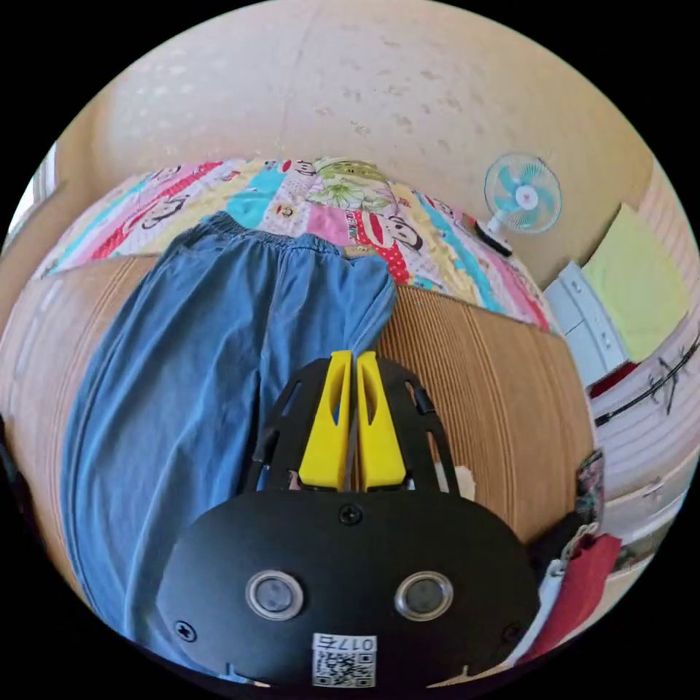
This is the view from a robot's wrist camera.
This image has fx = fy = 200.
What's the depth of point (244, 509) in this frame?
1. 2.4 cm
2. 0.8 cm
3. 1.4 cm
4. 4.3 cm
4
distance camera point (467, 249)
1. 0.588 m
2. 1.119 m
1
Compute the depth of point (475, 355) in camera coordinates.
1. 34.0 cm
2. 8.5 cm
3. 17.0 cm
1
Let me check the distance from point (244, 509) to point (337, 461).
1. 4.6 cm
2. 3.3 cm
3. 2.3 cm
2
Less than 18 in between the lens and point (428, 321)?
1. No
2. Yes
2
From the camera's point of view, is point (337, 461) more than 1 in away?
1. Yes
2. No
1
